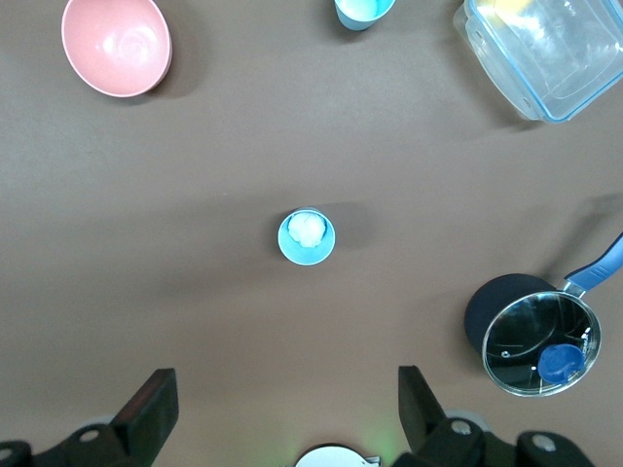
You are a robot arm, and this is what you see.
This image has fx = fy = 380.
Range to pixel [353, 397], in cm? 66.6 centimeters.
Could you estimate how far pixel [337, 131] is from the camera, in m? Close to 0.549 meters.
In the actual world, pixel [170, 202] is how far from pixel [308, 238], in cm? 21.9 centimeters or so.
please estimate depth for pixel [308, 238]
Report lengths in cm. Roughly 56.5 centimeters from the viewpoint.
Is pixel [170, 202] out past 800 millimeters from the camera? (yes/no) no
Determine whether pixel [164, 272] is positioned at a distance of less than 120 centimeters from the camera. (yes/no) yes
